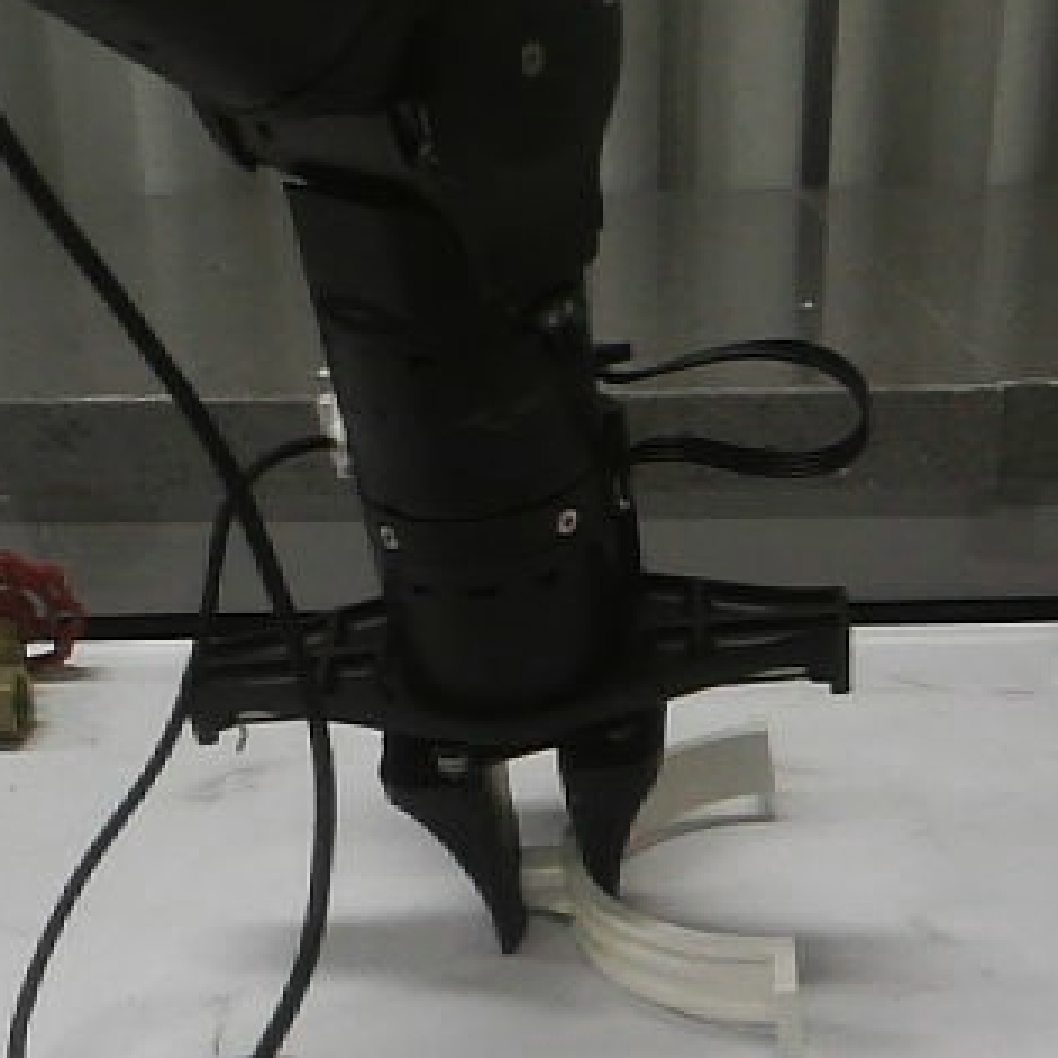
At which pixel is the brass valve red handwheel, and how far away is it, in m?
(15, 614), 0.599 m
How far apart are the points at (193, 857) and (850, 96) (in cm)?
91.0
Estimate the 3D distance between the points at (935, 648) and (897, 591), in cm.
3.5
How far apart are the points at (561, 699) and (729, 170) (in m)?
0.95
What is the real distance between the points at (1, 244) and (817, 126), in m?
0.62
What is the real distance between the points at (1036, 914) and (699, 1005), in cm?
11.2
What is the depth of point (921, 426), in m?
0.62
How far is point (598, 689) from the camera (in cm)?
38.4
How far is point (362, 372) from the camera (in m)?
0.33
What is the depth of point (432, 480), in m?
0.34
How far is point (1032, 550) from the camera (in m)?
0.66
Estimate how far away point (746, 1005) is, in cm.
40.0
